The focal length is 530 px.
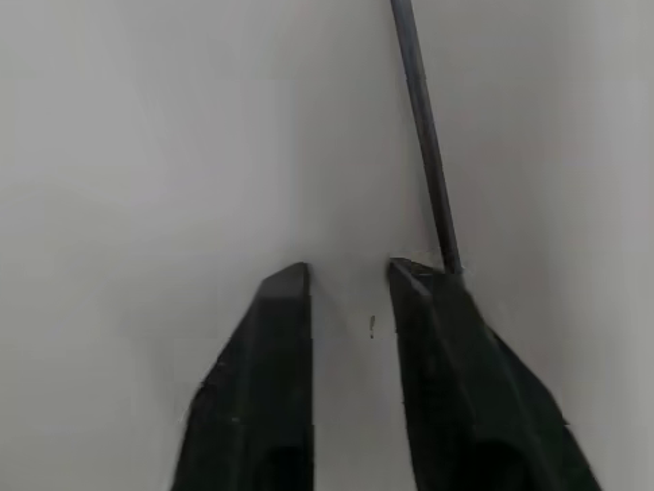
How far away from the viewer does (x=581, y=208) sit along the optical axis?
0.323 feet

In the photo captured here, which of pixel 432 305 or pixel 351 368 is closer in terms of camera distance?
pixel 432 305

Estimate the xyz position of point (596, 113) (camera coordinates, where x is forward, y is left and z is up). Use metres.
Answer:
(0.093, -0.047, 0.023)

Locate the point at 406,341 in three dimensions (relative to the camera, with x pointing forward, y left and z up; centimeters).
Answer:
(8.1, -1.2, -1.5)

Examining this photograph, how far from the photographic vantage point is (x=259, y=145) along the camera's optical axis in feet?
0.295

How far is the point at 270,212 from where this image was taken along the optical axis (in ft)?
0.309

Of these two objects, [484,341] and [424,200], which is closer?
[484,341]

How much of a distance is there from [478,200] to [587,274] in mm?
28

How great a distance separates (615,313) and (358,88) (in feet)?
0.225

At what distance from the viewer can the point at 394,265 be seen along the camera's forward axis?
0.309 ft

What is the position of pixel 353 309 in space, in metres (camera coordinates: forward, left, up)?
(0.101, -0.005, -0.012)

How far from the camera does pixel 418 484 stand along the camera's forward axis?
7.8 centimetres

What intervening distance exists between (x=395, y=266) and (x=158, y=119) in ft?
0.157

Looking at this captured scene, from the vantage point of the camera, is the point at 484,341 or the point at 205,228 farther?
the point at 205,228

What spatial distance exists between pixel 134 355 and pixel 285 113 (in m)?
0.054

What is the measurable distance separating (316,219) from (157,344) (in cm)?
3.9

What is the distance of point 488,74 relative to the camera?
0.286ft

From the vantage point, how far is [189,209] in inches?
3.65

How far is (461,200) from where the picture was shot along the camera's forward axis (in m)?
0.095

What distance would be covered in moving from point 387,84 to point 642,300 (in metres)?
0.068

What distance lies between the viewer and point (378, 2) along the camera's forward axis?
83 millimetres
